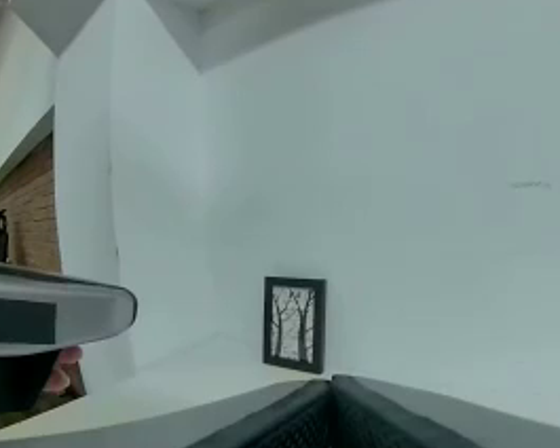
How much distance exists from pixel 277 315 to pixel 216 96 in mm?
432

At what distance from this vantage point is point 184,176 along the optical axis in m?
0.620

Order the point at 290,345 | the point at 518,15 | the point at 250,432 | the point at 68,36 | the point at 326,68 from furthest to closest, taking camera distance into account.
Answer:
the point at 68,36, the point at 290,345, the point at 326,68, the point at 518,15, the point at 250,432

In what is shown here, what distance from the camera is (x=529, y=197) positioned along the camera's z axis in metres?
0.306

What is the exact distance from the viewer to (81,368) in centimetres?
76.7

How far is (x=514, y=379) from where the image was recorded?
324mm

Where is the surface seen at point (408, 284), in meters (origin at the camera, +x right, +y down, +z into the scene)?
(0.175, 0.084, 0.410)

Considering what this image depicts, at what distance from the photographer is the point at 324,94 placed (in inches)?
18.37

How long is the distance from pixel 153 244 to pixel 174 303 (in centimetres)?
11.8

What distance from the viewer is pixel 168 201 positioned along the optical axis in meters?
0.592

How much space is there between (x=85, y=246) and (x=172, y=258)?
0.197 metres

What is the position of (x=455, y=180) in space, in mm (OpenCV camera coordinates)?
(219, -55, 361)

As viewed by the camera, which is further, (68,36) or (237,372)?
(68,36)

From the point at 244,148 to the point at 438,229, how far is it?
1.191 feet

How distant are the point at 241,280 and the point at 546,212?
19.86 inches

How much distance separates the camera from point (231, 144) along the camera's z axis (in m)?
0.594

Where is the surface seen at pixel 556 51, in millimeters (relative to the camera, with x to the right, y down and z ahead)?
(320, -209, 264)

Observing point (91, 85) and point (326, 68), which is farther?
point (91, 85)

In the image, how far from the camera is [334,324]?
48.8 cm

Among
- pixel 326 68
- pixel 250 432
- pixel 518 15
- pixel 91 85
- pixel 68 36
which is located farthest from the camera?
pixel 68 36

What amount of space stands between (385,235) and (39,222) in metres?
1.853

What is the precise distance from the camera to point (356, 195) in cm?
44.9

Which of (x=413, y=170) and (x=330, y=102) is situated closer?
(x=413, y=170)
